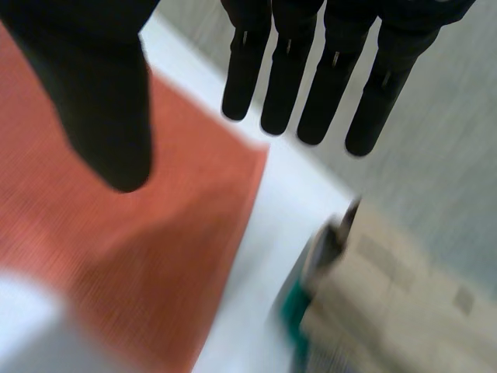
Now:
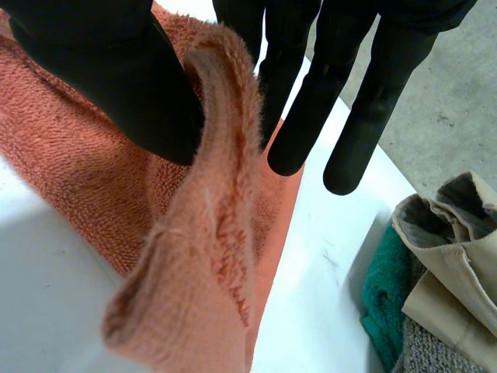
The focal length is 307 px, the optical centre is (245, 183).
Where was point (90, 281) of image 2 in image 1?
[34, 358]
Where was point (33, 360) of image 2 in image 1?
out of view
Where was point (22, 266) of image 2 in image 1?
out of view
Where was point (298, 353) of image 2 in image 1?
out of view
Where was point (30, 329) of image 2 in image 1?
out of view
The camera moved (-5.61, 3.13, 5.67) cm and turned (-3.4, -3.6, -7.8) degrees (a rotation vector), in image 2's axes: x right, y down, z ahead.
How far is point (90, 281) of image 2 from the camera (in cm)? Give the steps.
In image 1: (34, 358)
Lens distortion: small
Without the rotation = (34, 358) rotated by (3.4, 3.6, 7.8) degrees = (48, 302)
Shift in x = 48 - 90 = -42 px
Pixels from centre = 48 - 245 = -197 px
Depth = (focal length * move right - pixels from centre * move ahead) / shift = (307 * (-5.61) - (-197) * 5.67) / (-42) = (-1722.27 - (-1116.99)) / (-42) = -605.28 / (-42) = 14.4 cm
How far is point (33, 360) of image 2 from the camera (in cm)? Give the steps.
In image 1: out of view, so can't triangulate
Depth ≈ 11.4 cm
